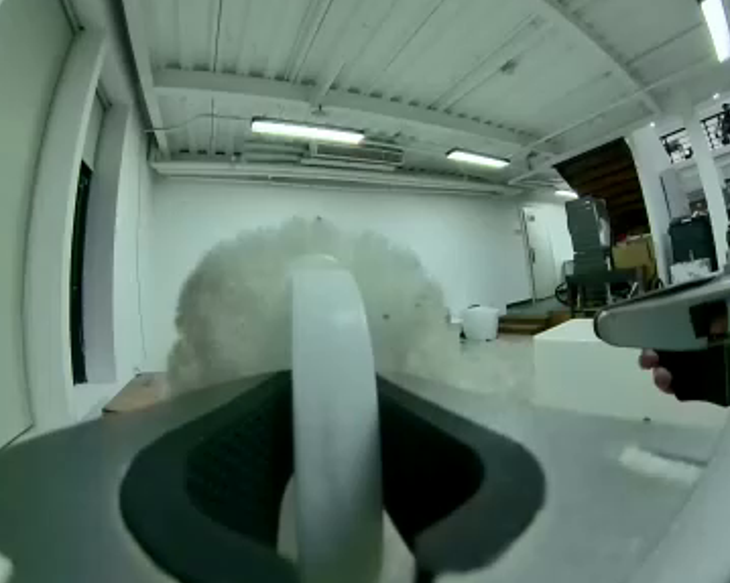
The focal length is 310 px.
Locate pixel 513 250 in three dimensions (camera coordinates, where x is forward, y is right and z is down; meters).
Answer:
(5.888, 2.952, -0.719)

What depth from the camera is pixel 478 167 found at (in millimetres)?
4696

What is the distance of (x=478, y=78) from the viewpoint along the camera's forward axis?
242.3 cm

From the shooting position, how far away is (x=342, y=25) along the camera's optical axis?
165.3cm

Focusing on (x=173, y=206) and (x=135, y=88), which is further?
(x=173, y=206)

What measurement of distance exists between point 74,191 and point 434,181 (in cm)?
428.1

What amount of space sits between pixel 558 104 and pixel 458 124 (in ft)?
4.251

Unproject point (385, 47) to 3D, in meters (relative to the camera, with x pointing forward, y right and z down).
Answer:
(1.936, 0.214, -1.884)

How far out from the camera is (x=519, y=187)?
544.5 centimetres

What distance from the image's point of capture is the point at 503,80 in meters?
2.470

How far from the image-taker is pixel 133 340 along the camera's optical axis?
2.146 m

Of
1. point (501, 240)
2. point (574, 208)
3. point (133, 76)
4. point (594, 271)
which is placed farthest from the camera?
point (501, 240)

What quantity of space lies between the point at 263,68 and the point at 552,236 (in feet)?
22.311

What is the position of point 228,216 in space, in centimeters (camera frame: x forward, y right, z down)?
(333.5, -161.3, -85.6)

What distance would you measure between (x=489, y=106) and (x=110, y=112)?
145.73 inches

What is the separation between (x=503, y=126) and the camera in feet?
11.278

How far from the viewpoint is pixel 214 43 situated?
5.185ft

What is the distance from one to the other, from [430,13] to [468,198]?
156.69 inches

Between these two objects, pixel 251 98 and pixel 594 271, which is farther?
pixel 594 271

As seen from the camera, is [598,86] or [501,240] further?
[501,240]

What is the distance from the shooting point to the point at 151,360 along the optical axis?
2.765 metres

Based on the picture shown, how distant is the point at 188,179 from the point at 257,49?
1.936 meters

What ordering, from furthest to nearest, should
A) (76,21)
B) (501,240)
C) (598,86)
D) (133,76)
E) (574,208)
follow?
(501,240) → (574,208) → (598,86) → (133,76) → (76,21)
